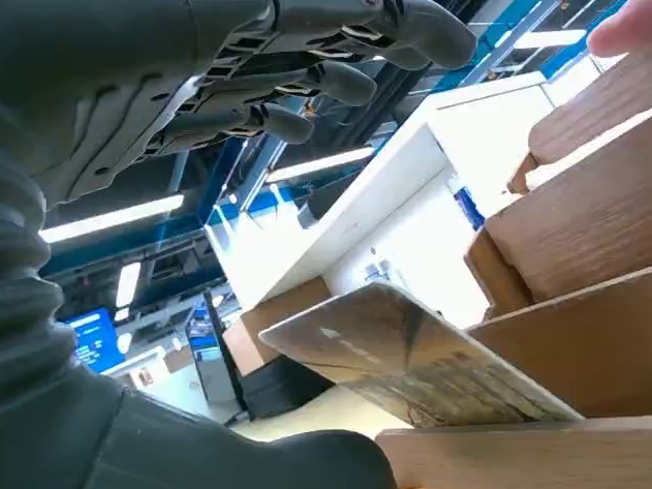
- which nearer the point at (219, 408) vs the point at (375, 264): the point at (375, 264)
